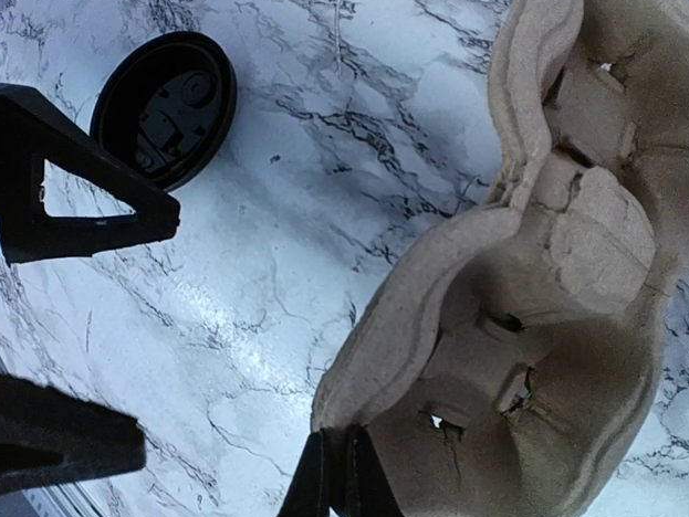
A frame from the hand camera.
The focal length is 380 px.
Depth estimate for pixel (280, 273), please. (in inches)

6.7in

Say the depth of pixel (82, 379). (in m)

0.201m

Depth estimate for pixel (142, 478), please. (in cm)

19.1cm

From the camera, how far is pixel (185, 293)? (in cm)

18.1cm

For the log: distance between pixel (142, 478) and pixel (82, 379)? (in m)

0.075m

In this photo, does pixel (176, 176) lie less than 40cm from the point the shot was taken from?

Yes

